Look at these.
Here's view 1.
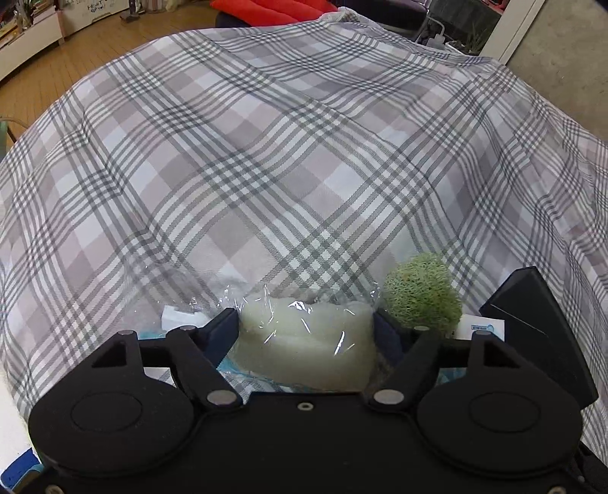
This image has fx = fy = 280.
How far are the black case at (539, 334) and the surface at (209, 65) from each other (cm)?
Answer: 43.1 cm
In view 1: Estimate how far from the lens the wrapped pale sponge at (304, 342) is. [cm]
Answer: 13.9 cm
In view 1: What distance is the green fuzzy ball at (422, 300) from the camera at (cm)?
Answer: 16.2 cm
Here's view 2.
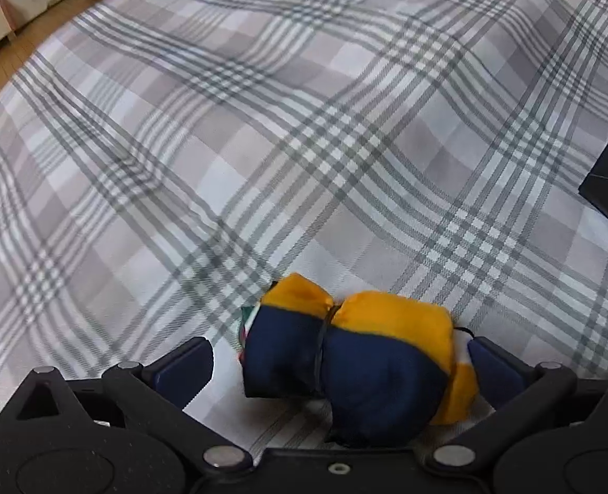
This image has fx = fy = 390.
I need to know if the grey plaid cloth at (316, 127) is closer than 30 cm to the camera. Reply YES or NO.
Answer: YES
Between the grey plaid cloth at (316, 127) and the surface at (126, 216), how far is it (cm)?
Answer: 11.9 cm
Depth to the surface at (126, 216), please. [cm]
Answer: 20.9 cm
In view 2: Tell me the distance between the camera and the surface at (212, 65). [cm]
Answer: 25.2 cm
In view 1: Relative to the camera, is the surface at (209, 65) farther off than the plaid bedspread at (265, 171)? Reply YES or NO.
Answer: YES
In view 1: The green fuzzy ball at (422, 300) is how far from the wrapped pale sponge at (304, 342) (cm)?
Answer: 7.7 cm
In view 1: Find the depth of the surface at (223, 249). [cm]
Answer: 18.4 cm
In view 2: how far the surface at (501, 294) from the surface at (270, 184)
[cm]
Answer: 12.9 cm
